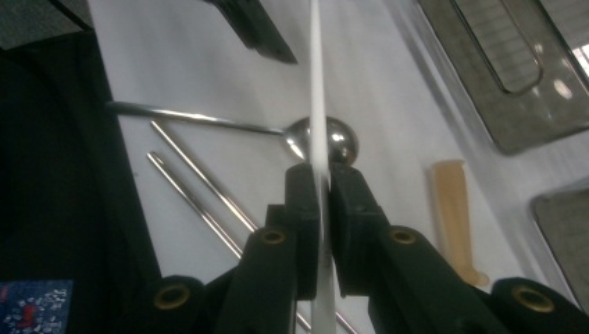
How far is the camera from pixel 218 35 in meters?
0.228

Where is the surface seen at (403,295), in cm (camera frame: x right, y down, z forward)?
(2.1, 2.4, 5.7)

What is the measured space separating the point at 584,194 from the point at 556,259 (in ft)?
0.171

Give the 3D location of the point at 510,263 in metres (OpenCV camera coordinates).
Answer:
(0.143, 0.063, 0.196)

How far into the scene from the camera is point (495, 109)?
0.199 metres

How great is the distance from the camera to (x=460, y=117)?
0.216 meters

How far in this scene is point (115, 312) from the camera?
0.802ft

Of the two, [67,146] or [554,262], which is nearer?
[554,262]

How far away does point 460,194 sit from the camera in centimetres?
19.1

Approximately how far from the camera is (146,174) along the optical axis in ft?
0.675

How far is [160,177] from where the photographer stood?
206 mm

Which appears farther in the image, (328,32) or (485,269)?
(328,32)

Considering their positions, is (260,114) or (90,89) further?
(90,89)

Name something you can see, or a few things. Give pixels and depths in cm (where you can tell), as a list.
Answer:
- white chopstick [317,105]
- spoon [332,139]: 20.9 cm

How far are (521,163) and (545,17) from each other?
10.1 cm

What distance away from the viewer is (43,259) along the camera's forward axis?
8.44 inches

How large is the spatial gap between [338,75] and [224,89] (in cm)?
8.4

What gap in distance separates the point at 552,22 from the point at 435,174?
0.323ft
